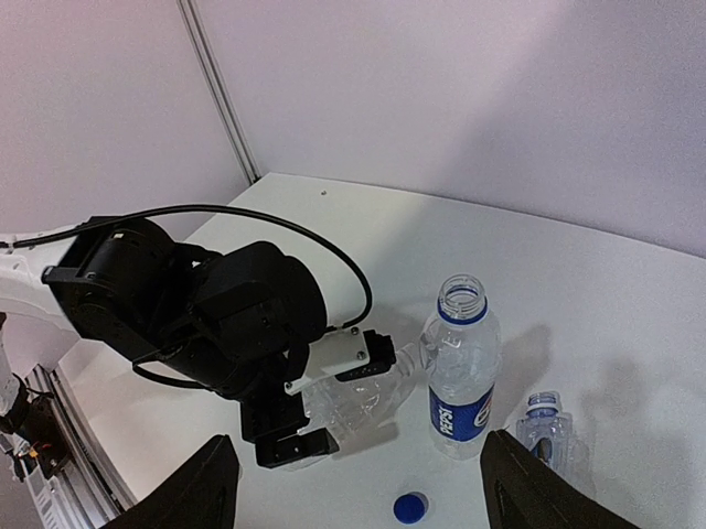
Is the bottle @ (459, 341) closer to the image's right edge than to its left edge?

yes

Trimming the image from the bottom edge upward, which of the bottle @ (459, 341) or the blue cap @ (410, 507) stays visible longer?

the bottle

